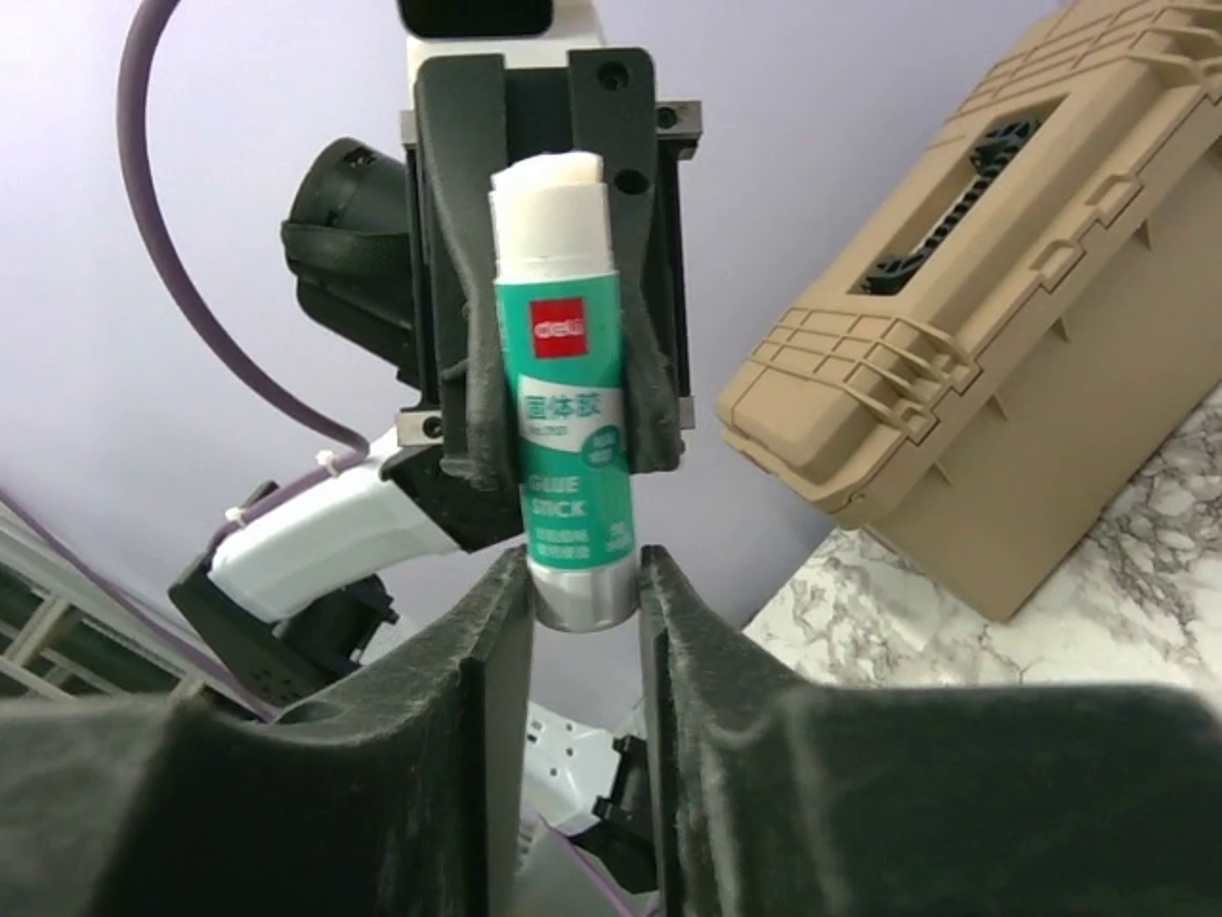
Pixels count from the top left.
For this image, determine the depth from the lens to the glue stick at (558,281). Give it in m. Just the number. 0.111
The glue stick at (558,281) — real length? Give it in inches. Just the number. 3.0
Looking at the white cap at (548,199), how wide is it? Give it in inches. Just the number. 0.7
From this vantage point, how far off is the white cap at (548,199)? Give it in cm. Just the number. 10.9
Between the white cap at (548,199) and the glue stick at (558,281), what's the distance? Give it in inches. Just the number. 0.5
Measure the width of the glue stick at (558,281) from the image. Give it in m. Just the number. 0.017
